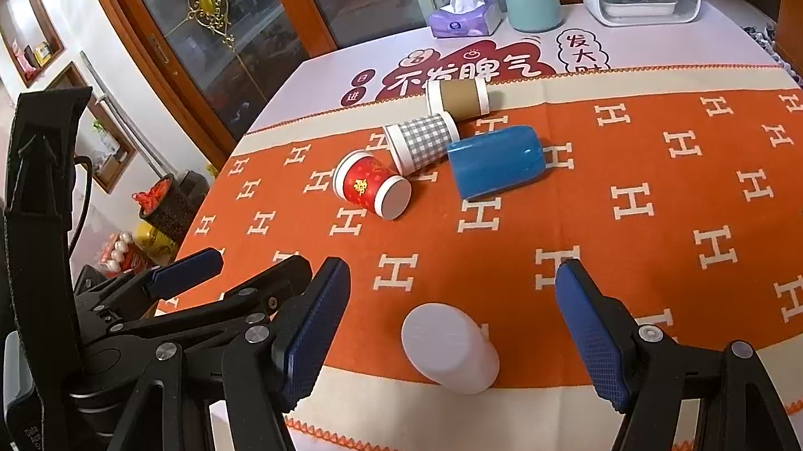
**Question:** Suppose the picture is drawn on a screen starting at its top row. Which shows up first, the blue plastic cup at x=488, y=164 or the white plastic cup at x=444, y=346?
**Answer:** The blue plastic cup

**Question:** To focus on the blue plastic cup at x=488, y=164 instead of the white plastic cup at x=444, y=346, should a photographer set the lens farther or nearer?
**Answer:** Farther

